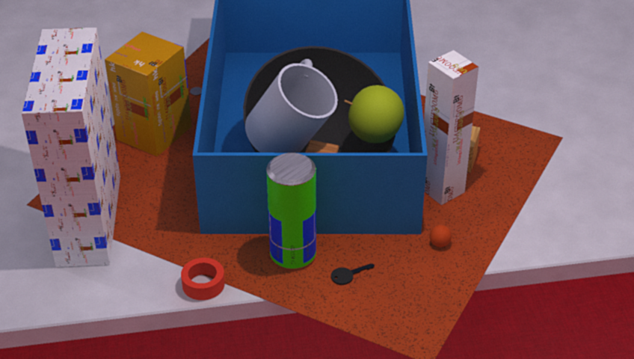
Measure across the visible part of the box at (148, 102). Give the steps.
Actual size ≈ 15.7 cm
Edge pixels: (142, 31), (154, 155)
Size in pixels = √((154 - 142)² + (155 - 31)²) = 125 px
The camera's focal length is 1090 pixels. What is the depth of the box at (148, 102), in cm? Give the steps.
Distance = focal length · actual size / size in pixels = 1090 · 15.7 / 125 = 136.9 cm
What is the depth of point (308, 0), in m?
1.514
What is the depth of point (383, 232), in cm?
128.5
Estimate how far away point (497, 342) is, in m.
2.135
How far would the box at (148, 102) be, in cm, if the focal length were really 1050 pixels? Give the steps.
Distance = focal length · actual size / size in pixels = 1050 · 15.7 / 125 = 131.9 cm
